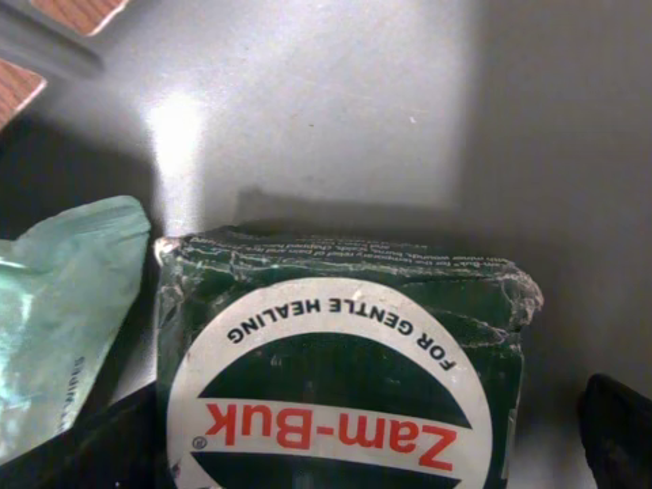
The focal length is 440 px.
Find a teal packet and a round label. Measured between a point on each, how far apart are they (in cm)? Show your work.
Teal packet: pixel (42, 290), depth ≈ 7.2 cm
Round label: pixel (326, 386), depth ≈ 6.9 cm
Gap across the image ≈ 5.0 cm
Depth gap = 7.2 - 6.9 = 0.3 cm
Distance = sqrt(gap across the image^2 + depth gap^2) = sqrt(5.0^2 + 0.3^2) = 5.0 cm
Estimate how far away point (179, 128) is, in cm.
9.3
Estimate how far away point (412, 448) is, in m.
0.070
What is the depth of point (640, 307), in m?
0.096
